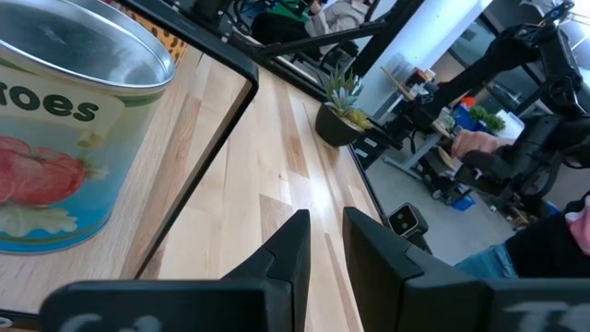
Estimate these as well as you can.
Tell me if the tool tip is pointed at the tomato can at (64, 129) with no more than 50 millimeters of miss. nope
